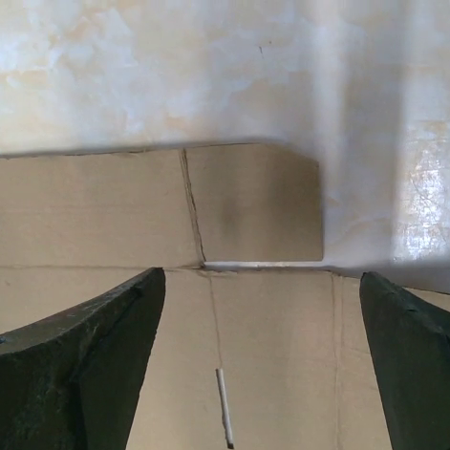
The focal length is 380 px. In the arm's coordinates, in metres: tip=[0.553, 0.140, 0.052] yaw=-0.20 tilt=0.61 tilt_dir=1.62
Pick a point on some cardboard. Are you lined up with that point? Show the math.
Cardboard: at (116, 209)
Going straight down, the gripper lands at: (270, 256)
Error right in the picture: about -0.076 m
Error up in the picture: about 0.019 m
Picture right, in the arm's axes = (cos(yaw), sin(yaw)) = (cos(-0.20), sin(-0.20)) = (0.980, -0.199)
Picture up, in the arm's axes = (-sin(yaw), cos(yaw)) = (0.199, 0.980)
Move = error right * picture right + error up * picture up = -0.076 * (0.980, -0.199) + 0.019 * (0.199, 0.980) = (-0.071, 0.034) m
Goal = tip + move = (0.553, 0.140) + (-0.071, 0.034) = (0.482, 0.174) m
Distance to move = sqrt((-0.071)^2 + 0.034^2) = 0.079 m
Lined up (within 0.02 m)? 0.079 >= 0.02, so no
